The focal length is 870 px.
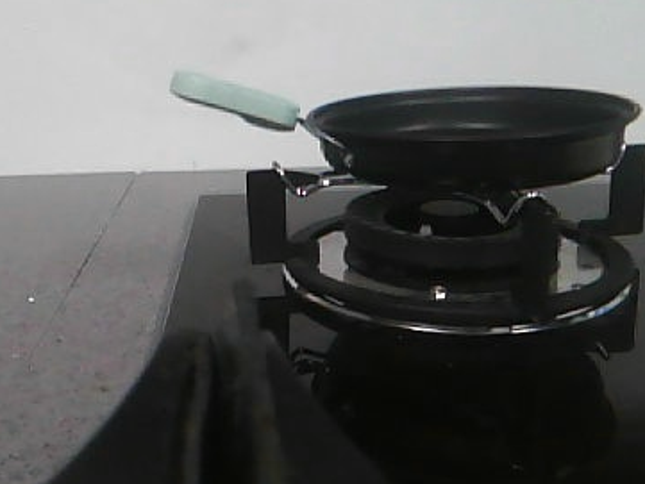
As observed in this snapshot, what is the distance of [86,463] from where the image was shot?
3.30 inches

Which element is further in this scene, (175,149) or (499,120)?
(175,149)

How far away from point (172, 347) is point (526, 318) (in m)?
0.308

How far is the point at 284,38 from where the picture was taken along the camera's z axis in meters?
0.711

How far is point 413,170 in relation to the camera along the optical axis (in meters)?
0.391

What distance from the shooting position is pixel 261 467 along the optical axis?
0.283 ft

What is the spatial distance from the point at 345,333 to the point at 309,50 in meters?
0.365

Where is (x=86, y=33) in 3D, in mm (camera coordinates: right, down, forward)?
(-193, -172, 697)

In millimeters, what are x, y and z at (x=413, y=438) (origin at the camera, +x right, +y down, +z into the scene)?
(32, 70, 326)

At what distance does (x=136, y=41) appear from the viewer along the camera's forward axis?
70.3cm

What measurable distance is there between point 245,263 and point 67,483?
427mm

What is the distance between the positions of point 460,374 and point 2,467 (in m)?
0.183

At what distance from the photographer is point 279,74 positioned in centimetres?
72.1

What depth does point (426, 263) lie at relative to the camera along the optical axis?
1.405 ft

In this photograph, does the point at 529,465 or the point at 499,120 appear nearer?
the point at 529,465

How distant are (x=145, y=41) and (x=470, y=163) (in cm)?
40.7

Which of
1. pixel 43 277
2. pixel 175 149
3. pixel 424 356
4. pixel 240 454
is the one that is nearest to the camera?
pixel 240 454

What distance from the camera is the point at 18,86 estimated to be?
2.322 ft

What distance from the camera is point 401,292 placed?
0.428 metres

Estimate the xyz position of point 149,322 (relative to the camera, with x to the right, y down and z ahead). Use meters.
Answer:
(-0.086, 0.040, 0.431)

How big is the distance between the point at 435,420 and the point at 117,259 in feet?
0.832

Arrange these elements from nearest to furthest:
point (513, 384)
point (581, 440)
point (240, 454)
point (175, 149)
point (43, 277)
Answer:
point (240, 454)
point (581, 440)
point (513, 384)
point (43, 277)
point (175, 149)

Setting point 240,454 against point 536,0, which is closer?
point 240,454
